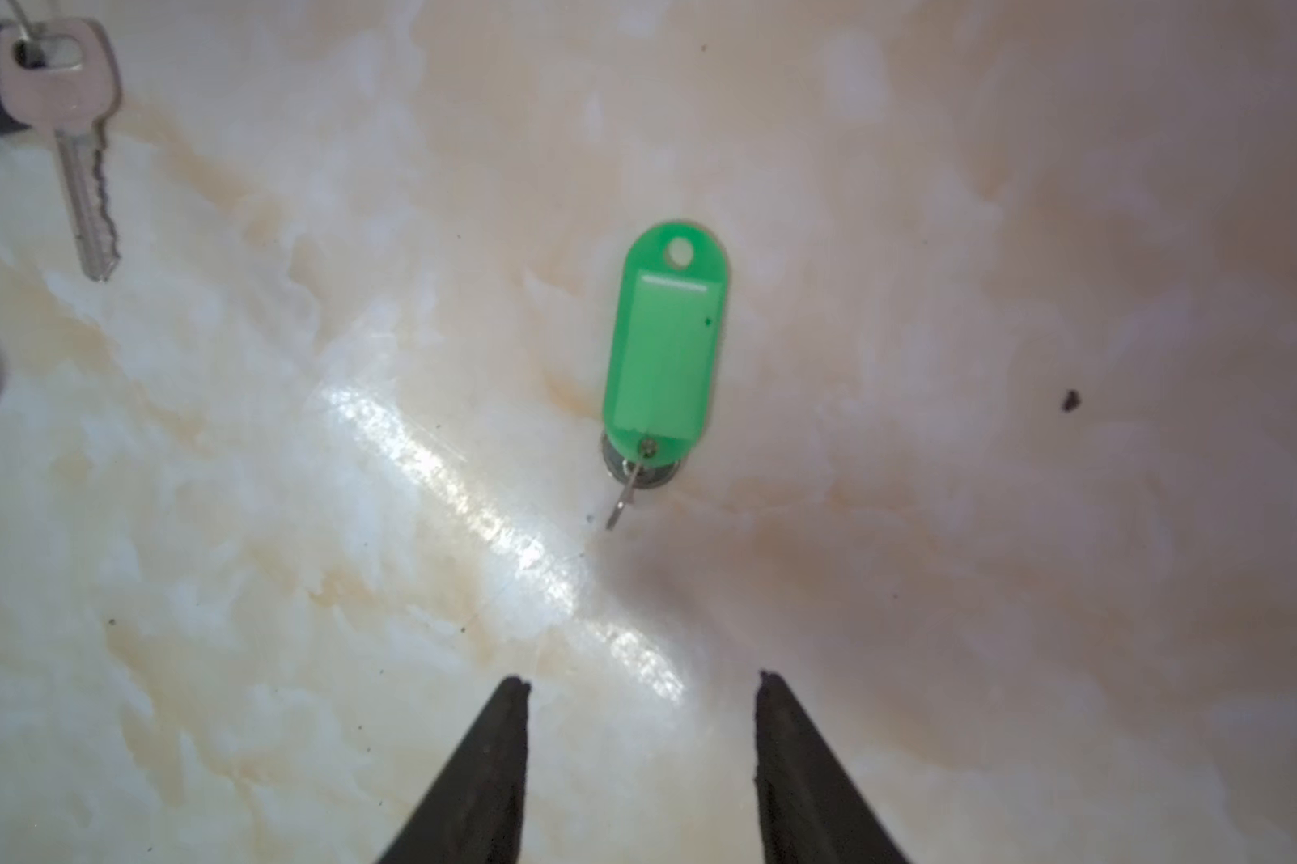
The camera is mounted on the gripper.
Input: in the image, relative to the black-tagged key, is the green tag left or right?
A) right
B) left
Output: A)
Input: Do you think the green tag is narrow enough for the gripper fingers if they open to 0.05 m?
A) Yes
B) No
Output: A)
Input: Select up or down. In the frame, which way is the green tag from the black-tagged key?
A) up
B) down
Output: B)
